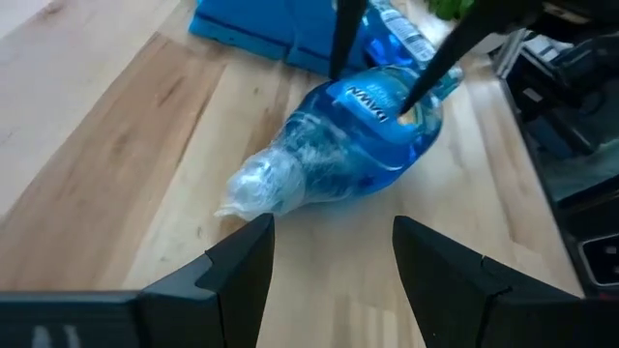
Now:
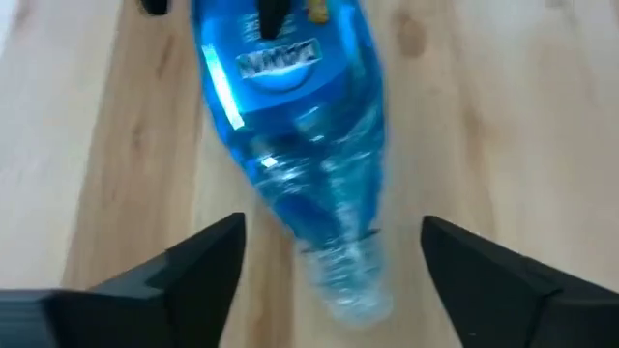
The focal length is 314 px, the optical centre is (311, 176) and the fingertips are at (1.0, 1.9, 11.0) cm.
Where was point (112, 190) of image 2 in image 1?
[73, 185]
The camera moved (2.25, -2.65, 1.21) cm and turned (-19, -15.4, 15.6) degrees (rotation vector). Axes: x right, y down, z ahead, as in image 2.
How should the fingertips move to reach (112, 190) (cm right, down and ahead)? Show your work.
Match in image 1: (73, 185)
Lens distortion: small
With the camera's turn undone = (73, 185) rotated by (19, 15.4, -15.6) degrees = (179, 131)
Parallax in x = 179 - 112 = 67 px
Pixels from centre = 179 - 311 = -132 px
Depth = (focal length · move right - pixels from centre · move ahead) / parallax = (314 · 2.25 - (-132) · 1.21) / 67 = (706.5 - (-159.72)) / 67 = 866.22 / 67 = 12.9 cm
Right of the camera = (x - centre x) · depth / focal length = (112 - 311) · 12.9 / 314 = -8.2 cm
Down from the camera = (y - centre y) · depth / focal length = (190 - 176) · 12.9 / 314 = 0.6 cm
Offset = (right, down, depth) - fingertips = (-8.2, 0.6, 12.9) - (1.0, 1.9, 11.0) = (-9.2, -1.3, 1.9) cm
Between the fingers? no
